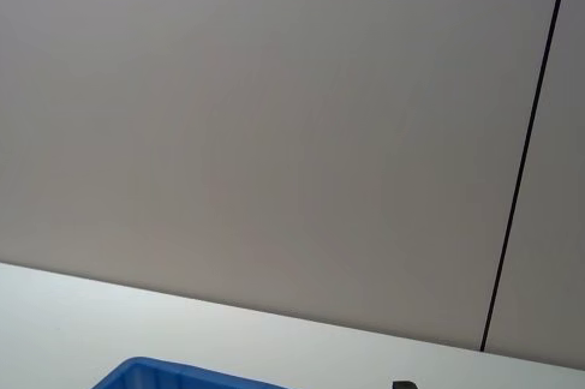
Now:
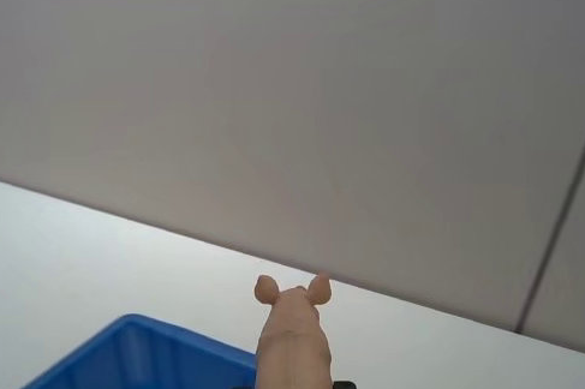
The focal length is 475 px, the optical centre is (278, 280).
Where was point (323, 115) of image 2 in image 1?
[290, 173]
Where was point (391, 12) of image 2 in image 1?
[342, 85]
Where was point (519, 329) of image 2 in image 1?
[482, 348]
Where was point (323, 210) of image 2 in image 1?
[296, 257]
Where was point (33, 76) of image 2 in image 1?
[10, 154]
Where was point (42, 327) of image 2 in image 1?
[37, 385]
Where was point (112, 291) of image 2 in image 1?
[101, 347]
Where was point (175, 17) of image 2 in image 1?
[151, 96]
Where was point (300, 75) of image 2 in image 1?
[268, 140]
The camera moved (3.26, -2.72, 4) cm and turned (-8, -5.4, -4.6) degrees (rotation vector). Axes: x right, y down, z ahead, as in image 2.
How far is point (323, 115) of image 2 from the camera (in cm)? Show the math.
Same point in image 1: (290, 173)
Lens distortion: small
Corrected for the turn = (290, 173) rotated by (8, 5.4, 4.6) degrees = (348, 103)
Shift in x = 348 - 323 = 25 px
Pixels from centre = 348 - 278 = 70 px
Depth = (focal length · move right - pixels from centre · move ahead) / shift = (475 · 3.26 - 70 · 4) / 25 = (1548.5 - 280) / 25 = 1268.5 / 25 = 50.7 cm
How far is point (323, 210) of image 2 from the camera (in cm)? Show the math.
Same point in image 1: (296, 257)
Lens distortion: small
Corrected for the turn = (296, 257) rotated by (8, 5.4, 4.6) degrees = (346, 193)
Shift in x = 346 - 323 = 23 px
Pixels from centre = 346 - 278 = 68 px
Depth = (focal length · move right - pixels from centre · move ahead) / shift = (475 · 3.26 - 68 · 4) / 23 = (1548.5 - 272) / 23 = 1276.5 / 23 = 55.5 cm
